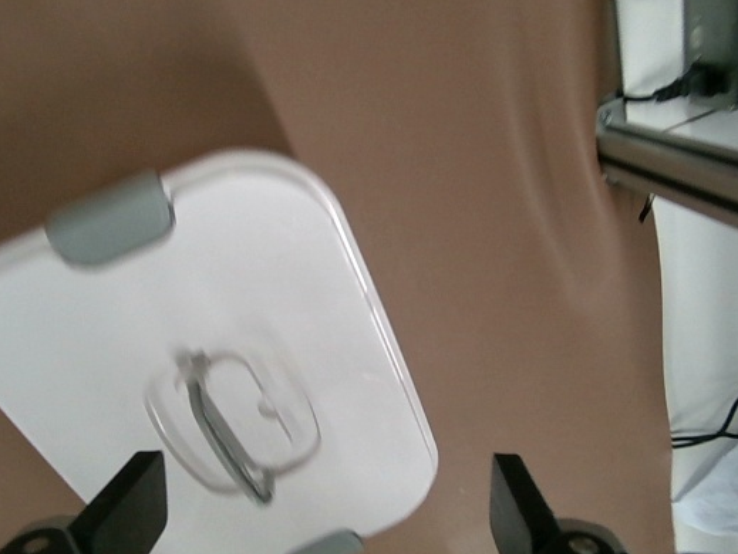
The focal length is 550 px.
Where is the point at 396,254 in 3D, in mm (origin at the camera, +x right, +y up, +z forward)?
(25, 21, 522)

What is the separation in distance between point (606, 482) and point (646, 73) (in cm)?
52.4

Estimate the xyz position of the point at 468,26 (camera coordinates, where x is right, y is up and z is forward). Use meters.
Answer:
(0.082, 0.207, 0.454)

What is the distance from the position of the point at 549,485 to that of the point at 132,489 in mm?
693

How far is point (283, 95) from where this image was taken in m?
0.439

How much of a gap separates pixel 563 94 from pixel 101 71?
0.386m

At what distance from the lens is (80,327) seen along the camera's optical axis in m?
0.314

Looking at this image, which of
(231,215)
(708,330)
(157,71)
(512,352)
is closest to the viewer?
(231,215)

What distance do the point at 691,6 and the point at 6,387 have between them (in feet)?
2.027

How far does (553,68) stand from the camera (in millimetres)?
486

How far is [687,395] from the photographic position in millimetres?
723

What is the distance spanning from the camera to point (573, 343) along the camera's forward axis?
0.623m

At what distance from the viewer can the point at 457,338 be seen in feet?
1.902

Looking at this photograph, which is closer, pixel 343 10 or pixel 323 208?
pixel 323 208

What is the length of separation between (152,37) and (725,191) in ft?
1.357

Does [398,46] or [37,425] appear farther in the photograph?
[398,46]

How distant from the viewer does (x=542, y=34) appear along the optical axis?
472 mm

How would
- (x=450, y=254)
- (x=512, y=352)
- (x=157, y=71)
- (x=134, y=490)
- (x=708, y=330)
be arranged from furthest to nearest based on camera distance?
(x=708, y=330), (x=512, y=352), (x=450, y=254), (x=157, y=71), (x=134, y=490)

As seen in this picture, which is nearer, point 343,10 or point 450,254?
point 343,10

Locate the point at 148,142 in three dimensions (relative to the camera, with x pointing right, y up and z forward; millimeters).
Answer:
(-173, 105, 427)

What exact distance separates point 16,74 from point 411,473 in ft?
1.358

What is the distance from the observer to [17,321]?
303 millimetres

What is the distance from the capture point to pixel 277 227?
1.043 feet
